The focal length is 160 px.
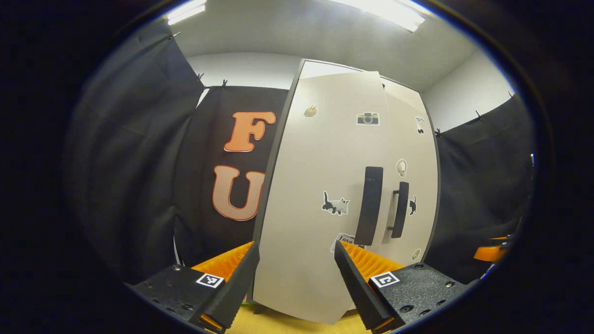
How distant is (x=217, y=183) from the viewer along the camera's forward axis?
0.82m

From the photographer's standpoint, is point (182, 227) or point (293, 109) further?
point (182, 227)

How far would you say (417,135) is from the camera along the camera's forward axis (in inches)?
15.46

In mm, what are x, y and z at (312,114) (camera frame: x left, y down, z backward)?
(-43, -163, -404)

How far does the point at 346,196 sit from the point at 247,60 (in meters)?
1.77

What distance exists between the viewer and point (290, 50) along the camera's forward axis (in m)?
1.37

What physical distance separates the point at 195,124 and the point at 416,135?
3.814 feet

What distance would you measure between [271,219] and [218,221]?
65.0 centimetres

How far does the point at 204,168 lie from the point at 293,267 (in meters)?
0.80

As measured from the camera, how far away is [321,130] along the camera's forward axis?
386 millimetres

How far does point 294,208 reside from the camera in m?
0.35

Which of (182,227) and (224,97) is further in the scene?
(224,97)

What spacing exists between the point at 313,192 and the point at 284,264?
0.22 metres

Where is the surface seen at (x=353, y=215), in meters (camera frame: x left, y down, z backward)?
(-0.126, 0.123, -0.319)

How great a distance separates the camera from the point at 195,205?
30.75 inches

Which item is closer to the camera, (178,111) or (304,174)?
(304,174)

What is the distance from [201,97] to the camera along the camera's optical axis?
2.886 feet

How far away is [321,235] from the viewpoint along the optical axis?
325 mm

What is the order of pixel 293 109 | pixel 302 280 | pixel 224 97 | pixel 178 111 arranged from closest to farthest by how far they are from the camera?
pixel 302 280
pixel 293 109
pixel 178 111
pixel 224 97

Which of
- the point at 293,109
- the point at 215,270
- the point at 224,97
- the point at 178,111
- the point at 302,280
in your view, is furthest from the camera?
the point at 224,97

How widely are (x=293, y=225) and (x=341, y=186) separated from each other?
0.15 meters

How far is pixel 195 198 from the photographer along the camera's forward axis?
0.78m

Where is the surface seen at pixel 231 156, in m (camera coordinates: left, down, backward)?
(0.382, -0.070, -0.856)
